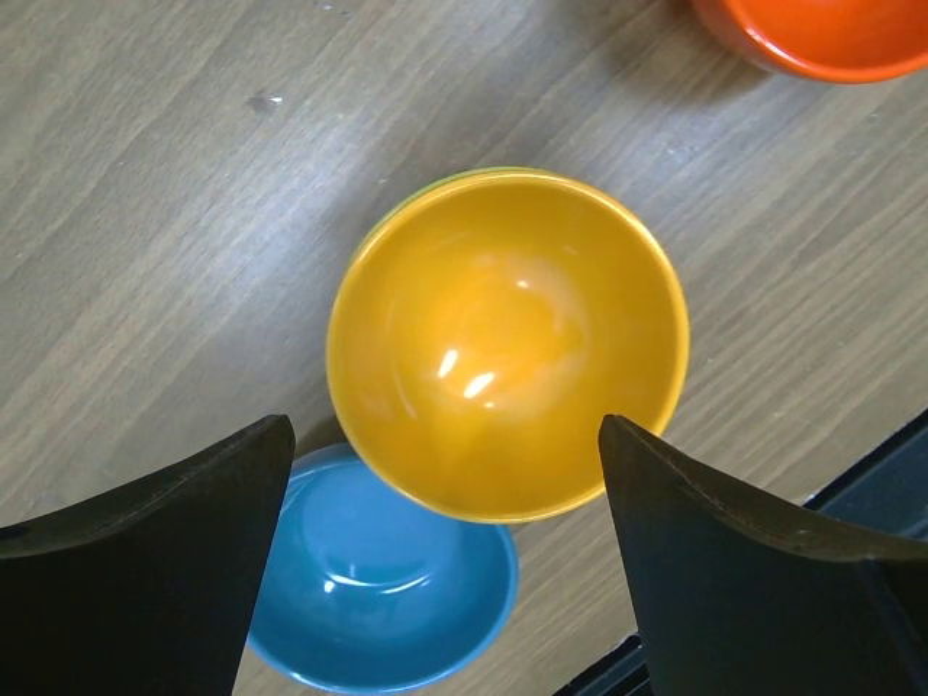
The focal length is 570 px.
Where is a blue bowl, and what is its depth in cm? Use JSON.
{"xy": [384, 593], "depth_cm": 27.2}
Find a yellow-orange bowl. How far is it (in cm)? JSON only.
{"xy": [511, 311], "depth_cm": 21.1}
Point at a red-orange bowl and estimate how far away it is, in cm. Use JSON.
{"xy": [819, 39], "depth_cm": 20.4}
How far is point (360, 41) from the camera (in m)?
0.202
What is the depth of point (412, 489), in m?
0.181
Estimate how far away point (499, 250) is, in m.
0.195
